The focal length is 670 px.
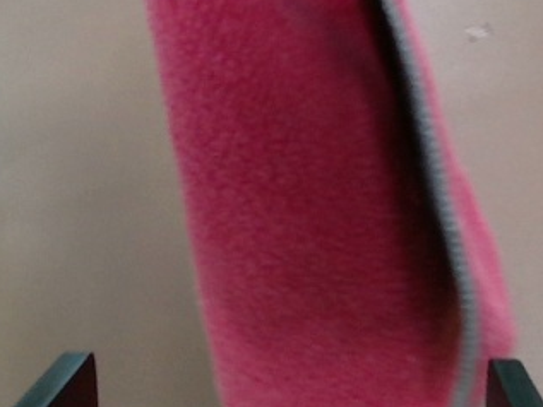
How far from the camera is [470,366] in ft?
0.611

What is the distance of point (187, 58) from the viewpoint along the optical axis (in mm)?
151

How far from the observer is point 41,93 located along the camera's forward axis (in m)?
0.818

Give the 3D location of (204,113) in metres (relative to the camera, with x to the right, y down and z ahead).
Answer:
(-0.016, -0.022, 0.159)

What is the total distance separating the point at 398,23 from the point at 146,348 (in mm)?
452

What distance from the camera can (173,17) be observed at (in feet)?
0.481

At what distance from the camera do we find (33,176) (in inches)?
28.51

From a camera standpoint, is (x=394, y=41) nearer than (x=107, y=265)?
Yes

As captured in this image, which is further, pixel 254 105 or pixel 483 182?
pixel 483 182

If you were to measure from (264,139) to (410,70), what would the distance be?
39 mm

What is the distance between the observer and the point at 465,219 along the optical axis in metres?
0.170

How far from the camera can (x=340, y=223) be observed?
0.574ft

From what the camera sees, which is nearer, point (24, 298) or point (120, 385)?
point (120, 385)

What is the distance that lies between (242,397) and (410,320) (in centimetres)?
5.7

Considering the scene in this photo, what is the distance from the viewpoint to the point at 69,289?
61.4 cm

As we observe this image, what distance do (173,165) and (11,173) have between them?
19.3 cm

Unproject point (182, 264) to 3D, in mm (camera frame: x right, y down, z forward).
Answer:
(-75, 51, 592)

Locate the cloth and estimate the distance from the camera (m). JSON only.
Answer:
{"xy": [304, 144], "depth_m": 0.163}
